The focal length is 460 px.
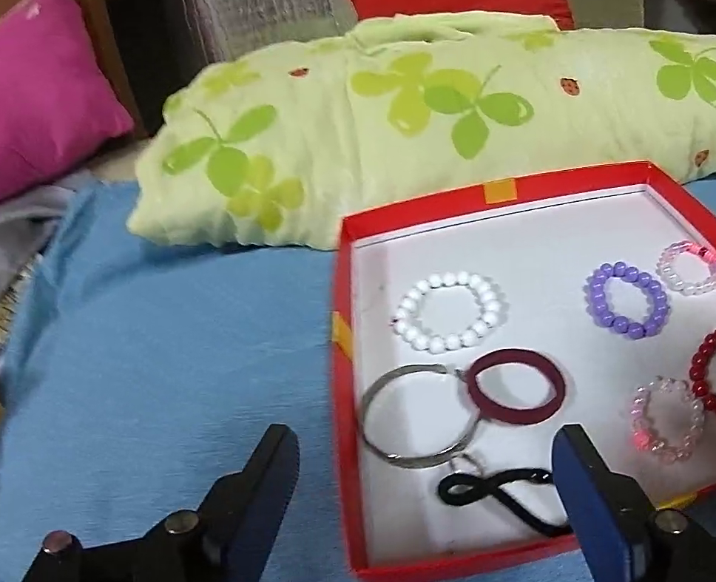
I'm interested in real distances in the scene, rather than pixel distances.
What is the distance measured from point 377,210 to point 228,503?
0.29 meters

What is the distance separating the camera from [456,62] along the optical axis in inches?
14.29

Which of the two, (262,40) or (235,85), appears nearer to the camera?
(235,85)

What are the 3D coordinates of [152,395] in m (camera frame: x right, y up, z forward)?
(-0.149, -0.072, 0.297)

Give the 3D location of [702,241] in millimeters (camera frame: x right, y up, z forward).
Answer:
(247, 40, 259)

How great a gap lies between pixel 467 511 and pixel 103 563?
15.8 cm

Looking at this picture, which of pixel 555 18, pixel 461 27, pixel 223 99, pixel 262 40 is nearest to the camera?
pixel 223 99

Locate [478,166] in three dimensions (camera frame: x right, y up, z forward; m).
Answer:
(0.096, 0.103, 0.353)

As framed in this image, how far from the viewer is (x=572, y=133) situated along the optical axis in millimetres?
337

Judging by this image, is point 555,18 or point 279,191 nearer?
point 279,191

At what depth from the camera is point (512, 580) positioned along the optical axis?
151 mm

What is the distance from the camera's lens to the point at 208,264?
421 mm

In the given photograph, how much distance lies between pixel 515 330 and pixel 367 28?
71.9 centimetres

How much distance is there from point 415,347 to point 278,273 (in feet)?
0.52

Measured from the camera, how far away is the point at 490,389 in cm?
22.6

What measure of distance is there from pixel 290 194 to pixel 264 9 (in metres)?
0.70

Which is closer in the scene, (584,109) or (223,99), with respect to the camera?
(584,109)

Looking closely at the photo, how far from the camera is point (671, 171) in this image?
32.4cm

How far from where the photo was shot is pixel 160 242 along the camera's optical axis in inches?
15.73

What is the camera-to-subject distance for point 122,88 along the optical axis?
28.50 inches

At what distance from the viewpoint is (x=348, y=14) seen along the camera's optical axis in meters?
0.82

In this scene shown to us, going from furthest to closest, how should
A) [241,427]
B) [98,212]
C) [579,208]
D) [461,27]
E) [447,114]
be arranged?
[461,27], [98,212], [447,114], [579,208], [241,427]

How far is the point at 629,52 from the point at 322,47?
329mm
